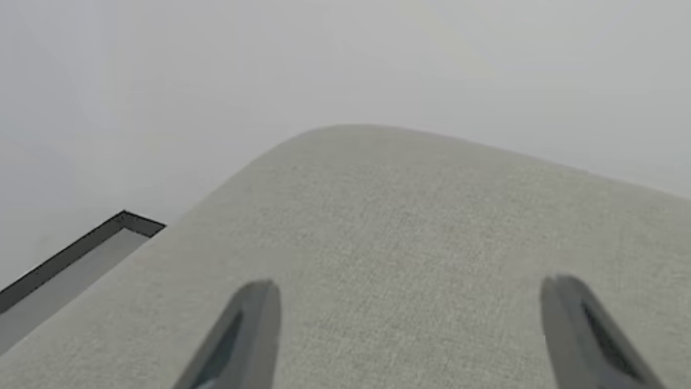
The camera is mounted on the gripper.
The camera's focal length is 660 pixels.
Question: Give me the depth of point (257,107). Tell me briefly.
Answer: In camera coordinates, point (257,107) has a depth of 77.6 centimeters.

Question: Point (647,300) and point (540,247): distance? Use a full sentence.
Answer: The segment joining point (647,300) and point (540,247) has a length of 6.6 centimeters.

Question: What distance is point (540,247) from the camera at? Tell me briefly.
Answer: The picture puts point (540,247) at a depth of 37.4 centimeters.

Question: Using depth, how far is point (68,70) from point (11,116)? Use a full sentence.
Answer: In the real scene, point (68,70) and point (11,116) are separated by 8.9 centimeters, point to point.

